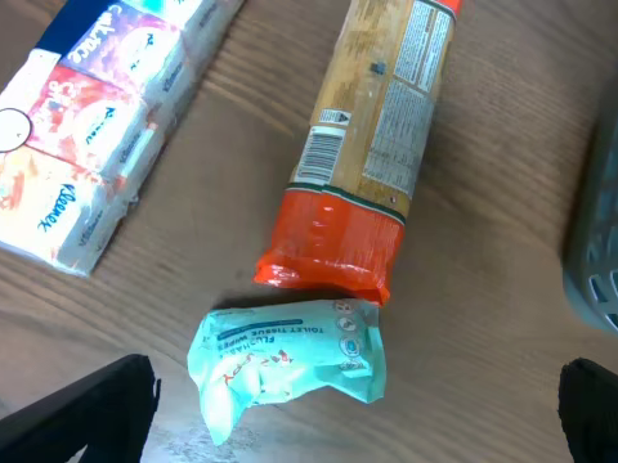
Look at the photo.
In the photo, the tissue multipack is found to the left of the gripper.
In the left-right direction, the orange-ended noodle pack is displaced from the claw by 1.2 cm right.
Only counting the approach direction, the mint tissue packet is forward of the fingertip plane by 10.6 cm.
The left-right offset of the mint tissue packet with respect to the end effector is 3.7 cm left.
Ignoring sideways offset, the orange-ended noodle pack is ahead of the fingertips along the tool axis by 22.5 cm.
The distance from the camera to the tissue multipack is 23.8 cm.
